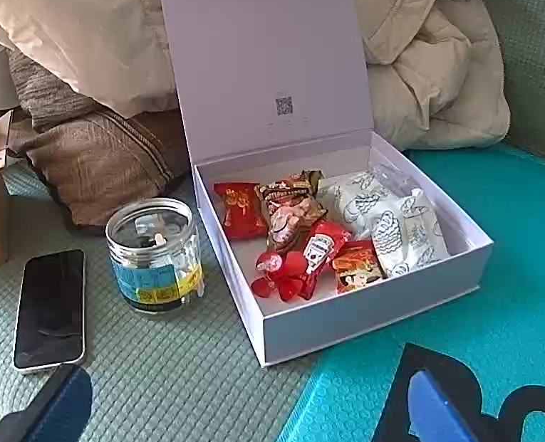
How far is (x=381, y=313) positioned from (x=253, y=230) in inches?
6.34

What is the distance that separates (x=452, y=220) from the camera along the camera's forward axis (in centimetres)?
41.1

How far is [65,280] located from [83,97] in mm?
219

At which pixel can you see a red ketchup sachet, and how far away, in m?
(323, 245), 0.398 m

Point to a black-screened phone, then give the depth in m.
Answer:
(50,309), 0.369 m

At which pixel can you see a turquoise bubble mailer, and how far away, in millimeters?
[516,285], 400 millimeters

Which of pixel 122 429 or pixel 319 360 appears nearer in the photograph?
pixel 122 429

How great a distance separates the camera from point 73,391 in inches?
3.74

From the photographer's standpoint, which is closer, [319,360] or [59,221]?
[319,360]

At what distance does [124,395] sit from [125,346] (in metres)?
0.05

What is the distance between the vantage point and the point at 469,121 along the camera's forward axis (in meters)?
0.57

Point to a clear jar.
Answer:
[156,256]

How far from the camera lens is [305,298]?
0.39 metres

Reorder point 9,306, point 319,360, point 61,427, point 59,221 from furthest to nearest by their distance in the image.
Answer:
point 59,221, point 9,306, point 319,360, point 61,427

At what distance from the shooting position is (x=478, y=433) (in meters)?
0.08

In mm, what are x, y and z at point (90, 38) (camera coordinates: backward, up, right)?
(-367, 176, -171)

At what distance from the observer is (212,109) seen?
453mm

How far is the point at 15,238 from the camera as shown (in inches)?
17.79

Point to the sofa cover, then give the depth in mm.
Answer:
[181, 391], 318 mm

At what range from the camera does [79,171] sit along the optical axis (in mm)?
470

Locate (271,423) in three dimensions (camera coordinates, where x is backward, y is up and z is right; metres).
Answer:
(-0.300, -0.150, 0.000)

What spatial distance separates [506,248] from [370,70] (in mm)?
270
